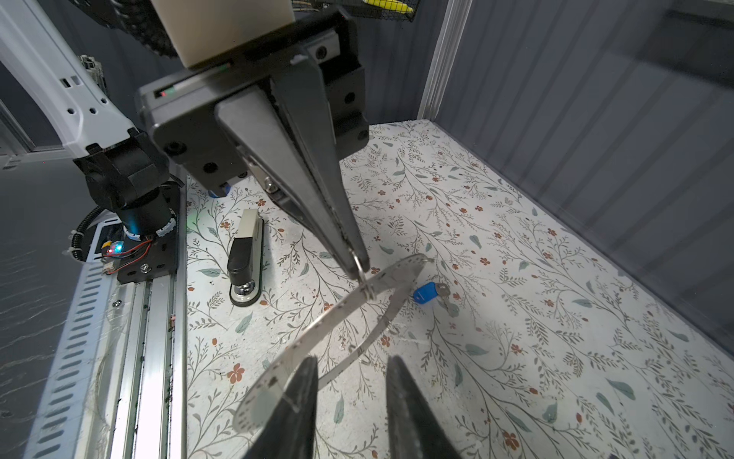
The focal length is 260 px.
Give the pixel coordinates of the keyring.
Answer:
(302, 345)

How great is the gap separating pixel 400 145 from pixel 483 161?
0.769 ft

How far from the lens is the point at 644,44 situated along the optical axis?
42.1 centimetres

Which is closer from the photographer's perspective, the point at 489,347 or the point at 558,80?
the point at 489,347

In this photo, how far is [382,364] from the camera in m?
0.324

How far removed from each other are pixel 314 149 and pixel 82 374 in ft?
1.253

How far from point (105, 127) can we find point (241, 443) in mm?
367

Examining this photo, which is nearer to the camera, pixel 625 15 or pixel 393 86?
pixel 625 15

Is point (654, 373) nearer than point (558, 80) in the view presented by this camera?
Yes

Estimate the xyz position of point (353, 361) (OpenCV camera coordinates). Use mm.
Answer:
(-1, 161, 320)

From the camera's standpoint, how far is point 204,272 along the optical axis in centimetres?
38.5

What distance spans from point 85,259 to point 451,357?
536 mm

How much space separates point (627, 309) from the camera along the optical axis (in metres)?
0.419

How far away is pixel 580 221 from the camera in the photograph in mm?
556

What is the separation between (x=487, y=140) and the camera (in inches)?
28.38

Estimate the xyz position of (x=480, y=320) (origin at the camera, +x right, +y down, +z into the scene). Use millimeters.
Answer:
(187, 134, 378)

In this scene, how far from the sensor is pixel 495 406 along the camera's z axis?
0.305m

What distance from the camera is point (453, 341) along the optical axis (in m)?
0.353
